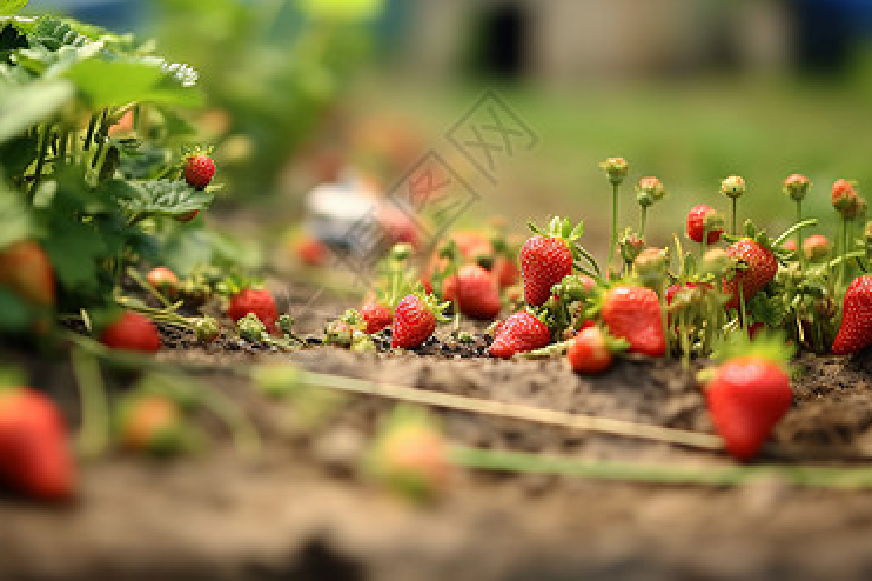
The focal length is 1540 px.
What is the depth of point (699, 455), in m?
0.55
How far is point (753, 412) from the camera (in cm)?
53.4
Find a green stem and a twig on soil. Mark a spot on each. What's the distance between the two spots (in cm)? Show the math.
Green stem: pixel (90, 405), depth ≈ 51.3 cm
Twig on soil: pixel (518, 412), depth ≈ 55.0 cm
Offset across the image ≈ 14.5 cm
Depth offset = 55.0 - 51.3 = 3.7 cm
Total distance = √(offset across the image² + depth offset²) = √(14.5² + 3.7²) = 15.0 cm
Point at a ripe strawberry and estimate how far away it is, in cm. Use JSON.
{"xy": [22, 443], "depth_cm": 46.6}
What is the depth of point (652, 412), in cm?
56.3
